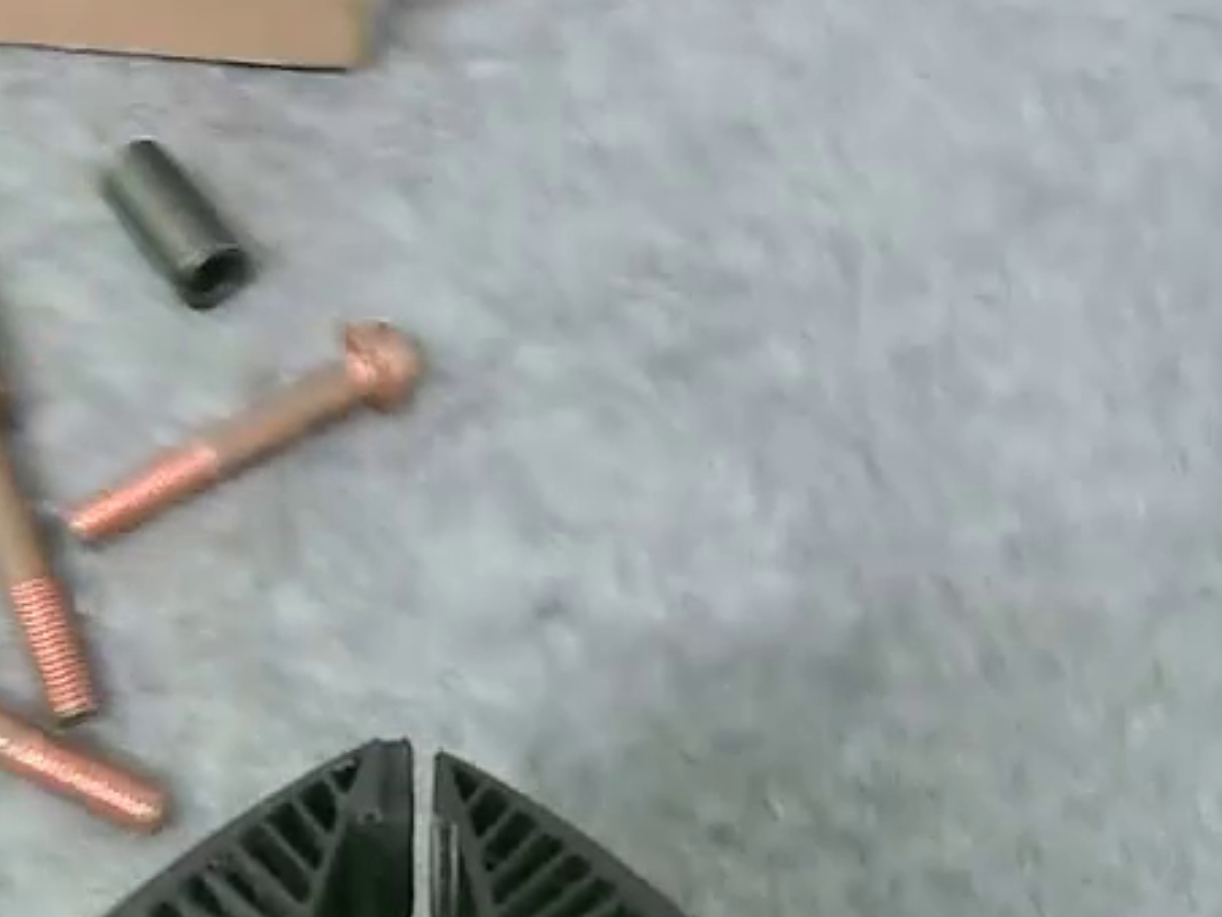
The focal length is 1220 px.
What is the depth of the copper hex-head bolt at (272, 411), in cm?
24.1
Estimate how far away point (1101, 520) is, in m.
0.265
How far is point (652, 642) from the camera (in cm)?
24.2
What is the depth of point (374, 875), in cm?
12.0
